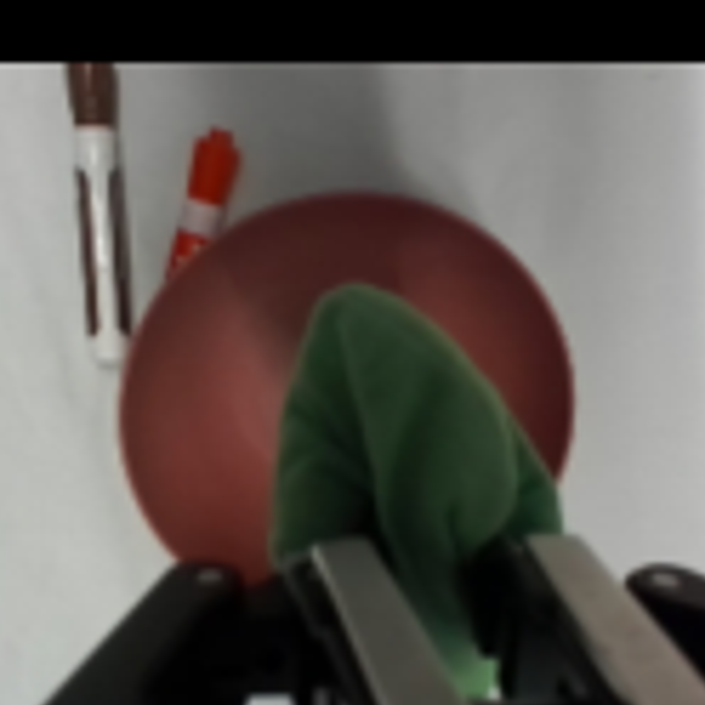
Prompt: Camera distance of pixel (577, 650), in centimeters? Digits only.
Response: 8.9

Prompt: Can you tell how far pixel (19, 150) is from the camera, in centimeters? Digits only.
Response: 28.5

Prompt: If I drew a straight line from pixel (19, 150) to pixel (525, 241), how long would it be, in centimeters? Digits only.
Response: 21.8

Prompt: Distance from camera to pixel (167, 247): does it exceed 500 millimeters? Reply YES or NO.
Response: NO

